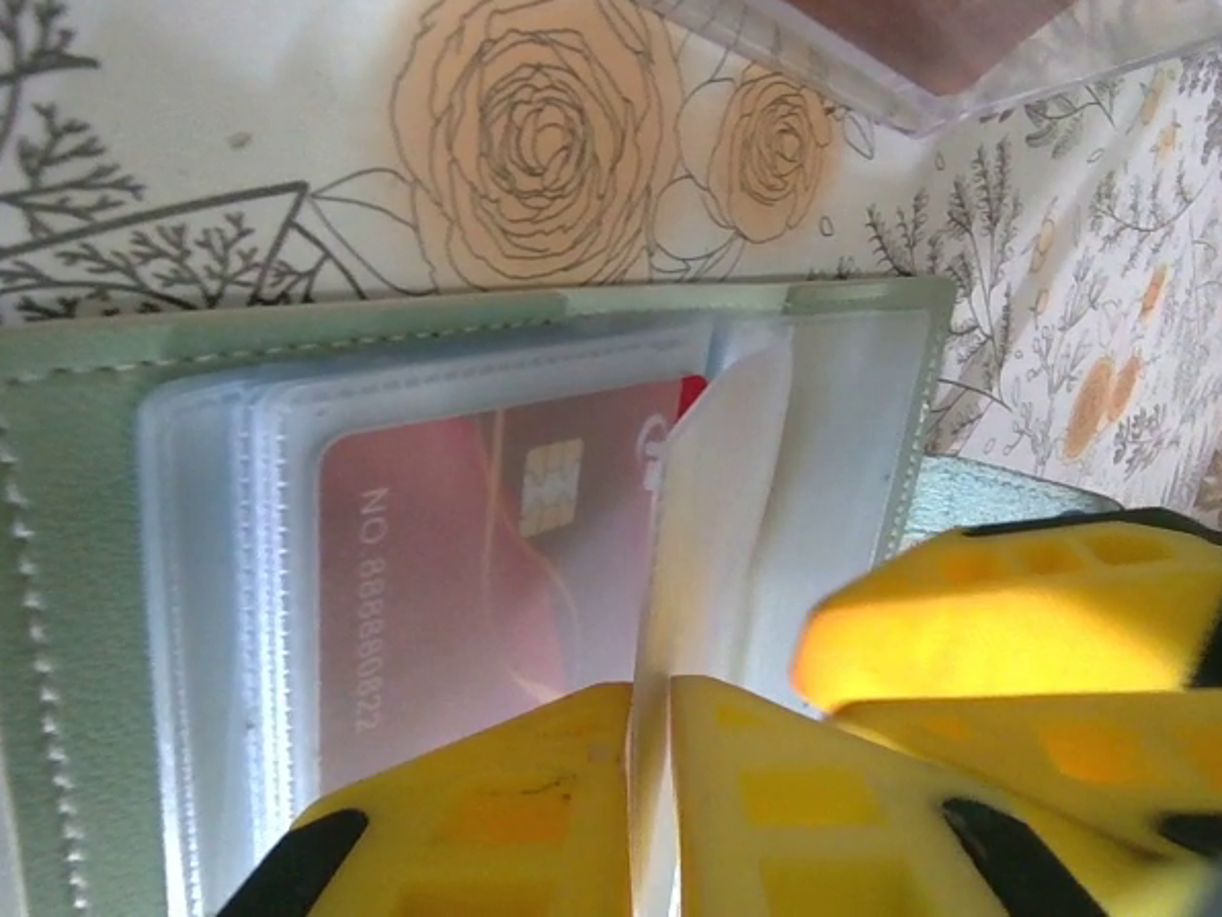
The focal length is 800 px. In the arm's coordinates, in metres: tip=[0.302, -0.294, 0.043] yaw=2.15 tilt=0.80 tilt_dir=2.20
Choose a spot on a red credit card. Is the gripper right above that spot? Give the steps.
Red credit card: at (460, 569)
Going straight down, the gripper lands at: (575, 662)
Offset right in the picture ≈ -0.015 m
Offset up in the picture ≈ 0.022 m
Picture right, in the arm's axes = (cos(yaw), sin(yaw)) = (cos(2.15), sin(2.15)) = (-0.547, 0.837)
Picture up, in the arm's axes = (-sin(yaw), cos(yaw)) = (-0.837, -0.547)
Move = offset right · picture right + offset up · picture up = -0.015 · (-0.547, 0.837) + 0.022 · (-0.837, -0.547) = (-0.010, -0.025) m
Goal = tip + move = (0.302, -0.294) + (-0.010, -0.025) = (0.292, -0.319) m
Distance to move = √((-0.010)² + (-0.025)²) = 0.027 m
Lined up (within 0.02 m)? 0.027 ≥ 0.02, so no
